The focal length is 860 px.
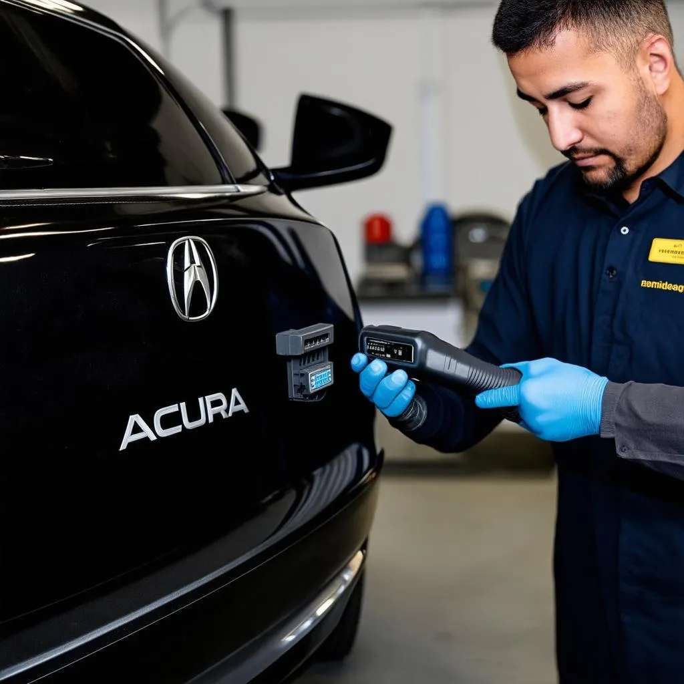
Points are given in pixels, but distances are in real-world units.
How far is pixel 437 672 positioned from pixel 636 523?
0.97 m

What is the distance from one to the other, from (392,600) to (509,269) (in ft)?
4.36

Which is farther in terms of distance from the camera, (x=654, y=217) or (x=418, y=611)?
(x=418, y=611)

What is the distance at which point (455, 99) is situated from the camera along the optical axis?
193 inches

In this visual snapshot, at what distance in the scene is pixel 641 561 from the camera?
1.41 meters

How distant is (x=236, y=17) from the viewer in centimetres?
488

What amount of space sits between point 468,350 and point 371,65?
11.6ft

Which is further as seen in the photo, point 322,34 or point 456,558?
point 322,34

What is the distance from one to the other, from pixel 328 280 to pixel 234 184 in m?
0.22

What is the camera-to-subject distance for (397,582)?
2.77 m

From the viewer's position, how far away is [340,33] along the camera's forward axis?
4867 mm

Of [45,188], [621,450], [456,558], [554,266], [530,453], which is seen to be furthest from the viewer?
[530,453]

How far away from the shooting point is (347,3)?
4676 millimetres

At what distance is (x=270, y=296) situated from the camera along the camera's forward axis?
1260mm

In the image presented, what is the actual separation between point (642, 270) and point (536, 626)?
140 cm

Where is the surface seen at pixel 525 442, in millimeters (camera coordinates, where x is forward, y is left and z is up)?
(4449, -945, -518)

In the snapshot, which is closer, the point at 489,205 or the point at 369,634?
the point at 369,634

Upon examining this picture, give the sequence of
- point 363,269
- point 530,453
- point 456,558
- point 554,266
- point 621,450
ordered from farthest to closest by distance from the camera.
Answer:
1. point 363,269
2. point 530,453
3. point 456,558
4. point 554,266
5. point 621,450

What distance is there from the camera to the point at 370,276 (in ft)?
14.3

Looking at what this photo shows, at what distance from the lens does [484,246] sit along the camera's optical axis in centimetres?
483

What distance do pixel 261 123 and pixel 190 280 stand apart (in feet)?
13.3

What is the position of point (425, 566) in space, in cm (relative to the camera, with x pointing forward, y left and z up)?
(289, -28, -75)

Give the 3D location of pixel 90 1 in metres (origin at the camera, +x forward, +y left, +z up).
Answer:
(3.97, 1.16, 1.57)
